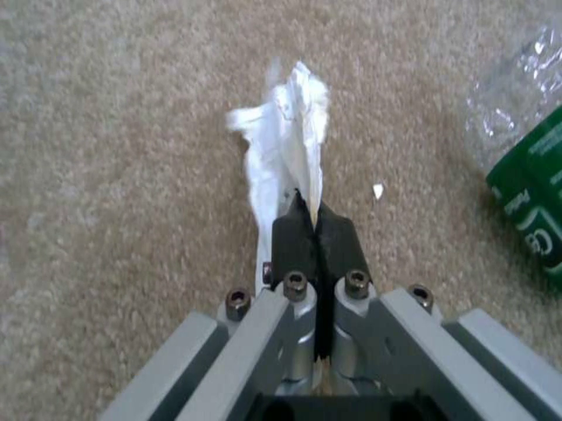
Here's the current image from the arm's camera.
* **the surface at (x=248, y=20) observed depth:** 198 millimeters
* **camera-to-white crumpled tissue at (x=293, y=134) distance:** 131 millimeters
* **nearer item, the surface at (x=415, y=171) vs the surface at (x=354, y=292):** The surface at (x=354, y=292)
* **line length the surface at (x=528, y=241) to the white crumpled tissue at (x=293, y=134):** 114 millimeters
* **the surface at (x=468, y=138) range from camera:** 162 millimeters
